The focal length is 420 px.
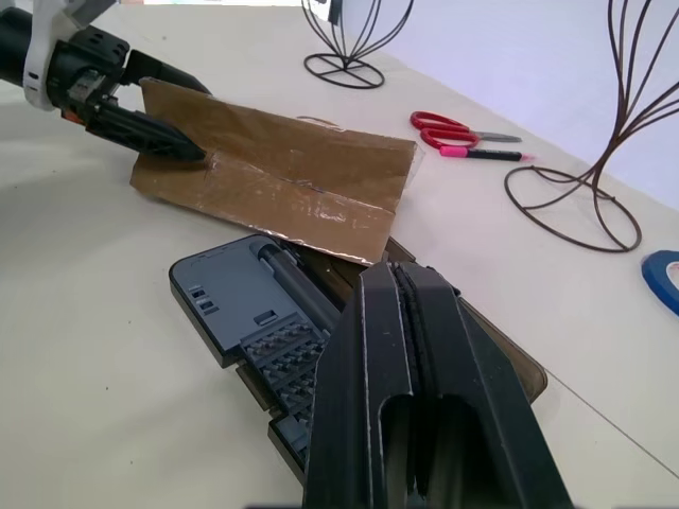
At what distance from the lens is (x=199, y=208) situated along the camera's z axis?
0.328 meters

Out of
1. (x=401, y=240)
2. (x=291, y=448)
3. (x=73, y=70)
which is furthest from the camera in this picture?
(x=401, y=240)

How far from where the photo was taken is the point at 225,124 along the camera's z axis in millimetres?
318

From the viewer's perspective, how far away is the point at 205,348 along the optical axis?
0.830ft

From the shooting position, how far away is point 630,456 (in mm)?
261

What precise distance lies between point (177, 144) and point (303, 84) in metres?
0.338

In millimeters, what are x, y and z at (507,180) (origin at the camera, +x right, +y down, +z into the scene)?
(215, -92, 519)

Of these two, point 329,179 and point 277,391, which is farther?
point 329,179

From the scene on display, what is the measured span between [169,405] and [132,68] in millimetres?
270

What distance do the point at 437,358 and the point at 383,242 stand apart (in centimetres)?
25.8

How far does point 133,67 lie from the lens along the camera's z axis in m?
0.336

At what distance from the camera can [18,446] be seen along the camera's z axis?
0.195 meters

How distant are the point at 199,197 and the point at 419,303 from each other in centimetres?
28.9

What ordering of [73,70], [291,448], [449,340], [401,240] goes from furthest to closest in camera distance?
[401,240]
[73,70]
[291,448]
[449,340]

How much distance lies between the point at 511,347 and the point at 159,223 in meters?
0.282

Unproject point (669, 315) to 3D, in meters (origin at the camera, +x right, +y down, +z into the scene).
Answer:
(0.313, 0.057, 0.385)

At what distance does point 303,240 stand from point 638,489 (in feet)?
0.863

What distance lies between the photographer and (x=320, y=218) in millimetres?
324

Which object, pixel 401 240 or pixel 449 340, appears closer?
pixel 449 340

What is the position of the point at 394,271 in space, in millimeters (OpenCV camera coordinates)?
(12, 4, 86)

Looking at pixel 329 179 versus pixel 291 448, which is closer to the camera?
pixel 291 448

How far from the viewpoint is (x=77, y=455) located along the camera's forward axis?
19.7 cm

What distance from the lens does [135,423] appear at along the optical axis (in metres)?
0.213
